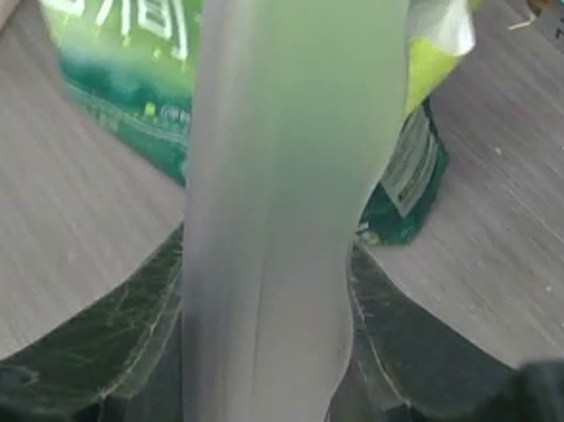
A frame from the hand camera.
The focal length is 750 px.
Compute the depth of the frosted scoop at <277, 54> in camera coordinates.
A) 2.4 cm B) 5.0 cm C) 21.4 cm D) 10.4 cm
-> D) 10.4 cm
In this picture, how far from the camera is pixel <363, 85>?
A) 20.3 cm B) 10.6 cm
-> B) 10.6 cm
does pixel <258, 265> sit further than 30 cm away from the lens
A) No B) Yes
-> A) No
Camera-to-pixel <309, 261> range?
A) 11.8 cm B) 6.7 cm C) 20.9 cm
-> A) 11.8 cm
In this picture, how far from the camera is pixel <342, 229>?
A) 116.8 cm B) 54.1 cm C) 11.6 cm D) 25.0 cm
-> C) 11.6 cm
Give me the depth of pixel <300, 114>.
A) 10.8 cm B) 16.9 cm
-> A) 10.8 cm
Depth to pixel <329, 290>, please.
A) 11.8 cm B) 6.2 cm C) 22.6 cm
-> A) 11.8 cm
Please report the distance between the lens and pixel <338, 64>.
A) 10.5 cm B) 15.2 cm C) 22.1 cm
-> A) 10.5 cm
